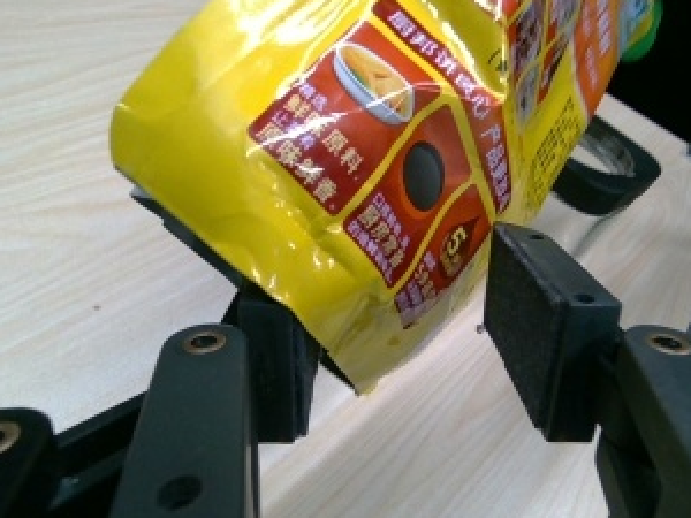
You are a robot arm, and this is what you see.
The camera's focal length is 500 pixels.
Question: I'd like the distance from the camera to the pouch at (381, 139). I need it in centimeters. A rough figure will do.
Answer: 8

Question: Not the pixel distance, the real one: how far is the spot at pixel (70, 355) from the spot at pixel (97, 26), in centimeters? A rough figure will do.
Answer: 26

Question: which is deeper the spot at pixel (21, 61) or the spot at pixel (70, 355)
Answer: spot at pixel (21, 61)

